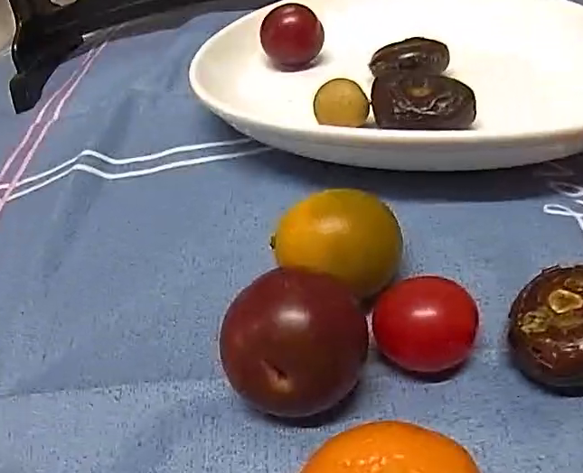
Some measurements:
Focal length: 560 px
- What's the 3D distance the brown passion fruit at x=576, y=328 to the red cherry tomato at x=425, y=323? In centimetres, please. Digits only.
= 4
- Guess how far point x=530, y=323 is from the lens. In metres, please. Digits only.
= 0.15
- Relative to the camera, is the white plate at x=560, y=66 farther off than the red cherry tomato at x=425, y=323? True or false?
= true
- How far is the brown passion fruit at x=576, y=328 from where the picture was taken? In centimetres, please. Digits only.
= 14
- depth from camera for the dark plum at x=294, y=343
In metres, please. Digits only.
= 0.14
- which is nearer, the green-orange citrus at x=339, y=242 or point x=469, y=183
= green-orange citrus at x=339, y=242
